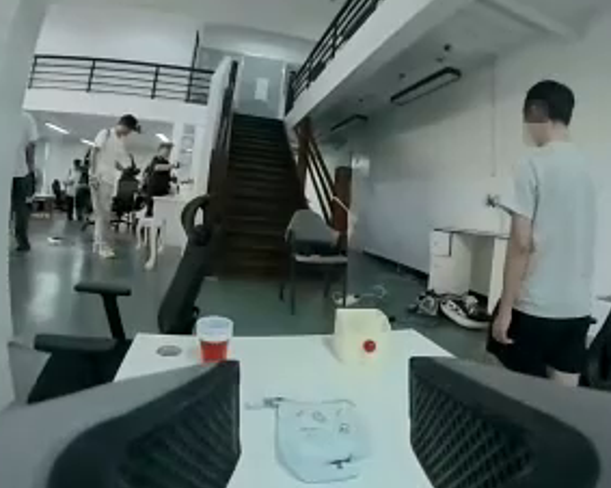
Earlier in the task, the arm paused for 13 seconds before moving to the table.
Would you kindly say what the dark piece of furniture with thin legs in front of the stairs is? It is a chair.
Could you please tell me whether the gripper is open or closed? The gripper is open, with its two jaws set well apart.
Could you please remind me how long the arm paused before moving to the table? The arm paused for 13 seconds.
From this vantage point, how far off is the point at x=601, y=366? 1.17 m.
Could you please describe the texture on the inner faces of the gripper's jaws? A dark, mesh-like grid
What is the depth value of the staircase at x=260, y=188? 4.57 m.
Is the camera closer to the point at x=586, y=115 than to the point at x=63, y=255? Yes.
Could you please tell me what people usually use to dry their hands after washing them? A towel
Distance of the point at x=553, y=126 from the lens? 0.97 m.
